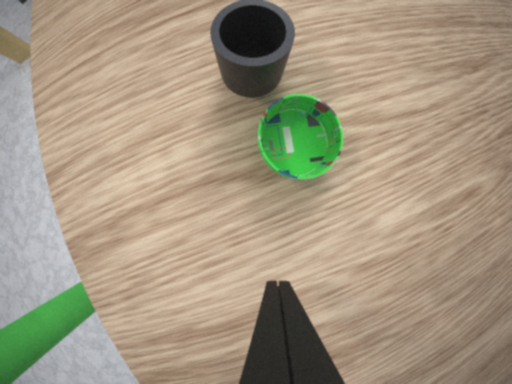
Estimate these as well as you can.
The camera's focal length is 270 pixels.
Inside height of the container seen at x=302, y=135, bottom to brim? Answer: roughly 0.026 metres
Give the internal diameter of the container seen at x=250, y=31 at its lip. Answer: roughly 0.037 metres
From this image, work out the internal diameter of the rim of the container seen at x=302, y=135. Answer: roughly 0.049 metres
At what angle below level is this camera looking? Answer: roughly 88°
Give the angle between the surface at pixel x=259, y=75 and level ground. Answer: roughly 90°
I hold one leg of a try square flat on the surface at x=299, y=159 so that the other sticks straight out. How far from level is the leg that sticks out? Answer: roughly 90°
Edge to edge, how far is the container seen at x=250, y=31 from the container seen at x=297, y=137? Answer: roughly 0.014 metres
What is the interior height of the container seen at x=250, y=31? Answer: roughly 0.048 metres
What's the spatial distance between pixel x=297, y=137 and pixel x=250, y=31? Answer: roughly 0.080 metres
